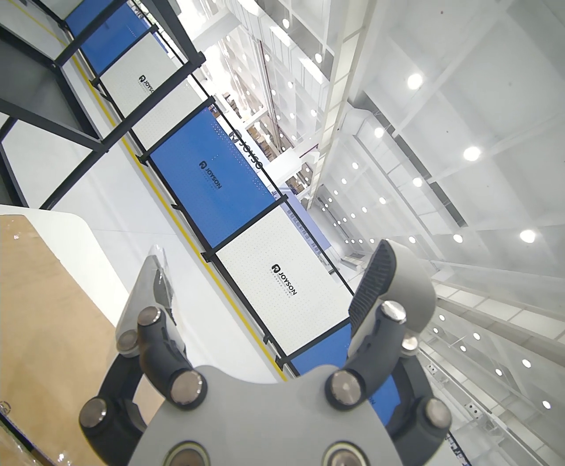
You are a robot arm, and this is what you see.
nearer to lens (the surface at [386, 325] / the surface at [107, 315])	The surface at [386, 325].
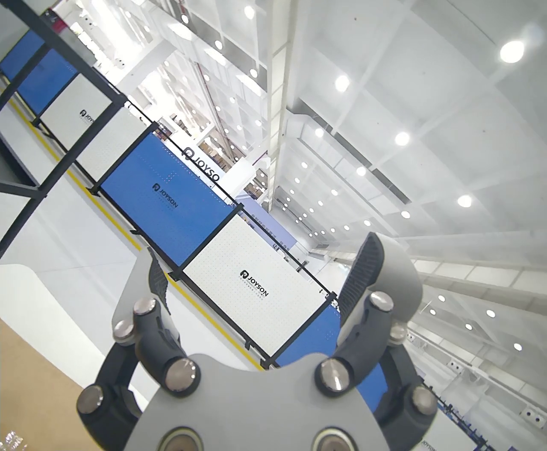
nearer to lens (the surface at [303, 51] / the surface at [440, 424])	The surface at [440, 424].
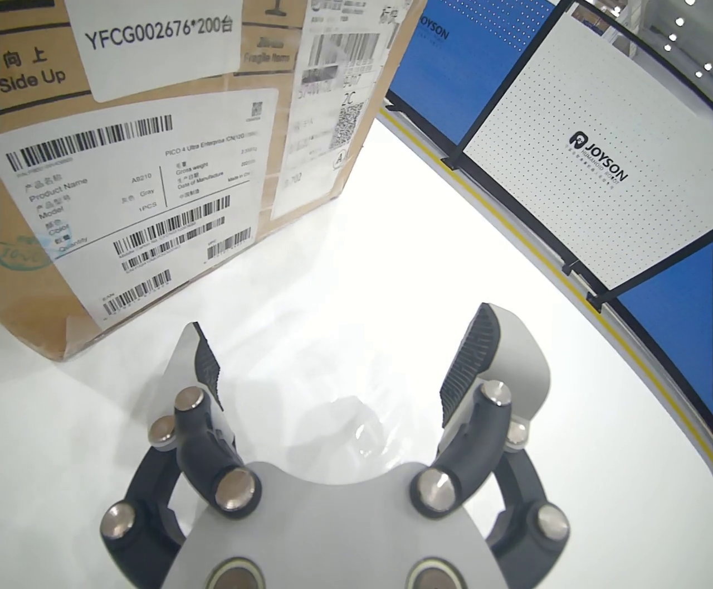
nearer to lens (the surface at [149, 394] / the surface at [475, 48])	The surface at [149, 394].
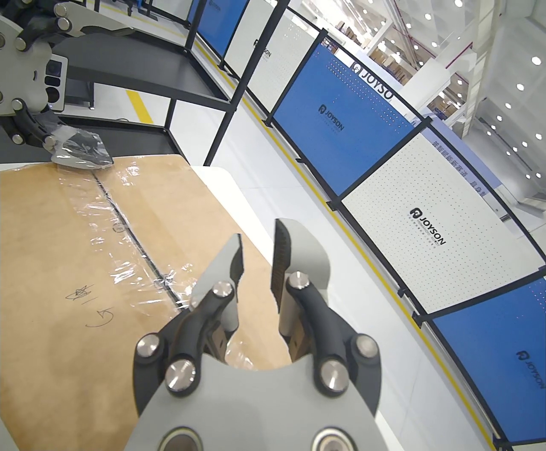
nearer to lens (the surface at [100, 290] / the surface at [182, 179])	The surface at [100, 290].
